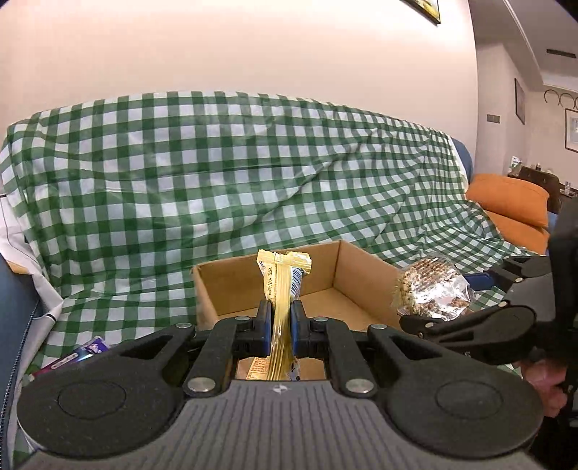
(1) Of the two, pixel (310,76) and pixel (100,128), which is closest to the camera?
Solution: pixel (100,128)
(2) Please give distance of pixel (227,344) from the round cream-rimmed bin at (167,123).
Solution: not in the image
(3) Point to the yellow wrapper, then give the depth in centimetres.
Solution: (280,289), 13.9 centimetres
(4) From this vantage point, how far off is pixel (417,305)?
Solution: about 21.5 centimetres
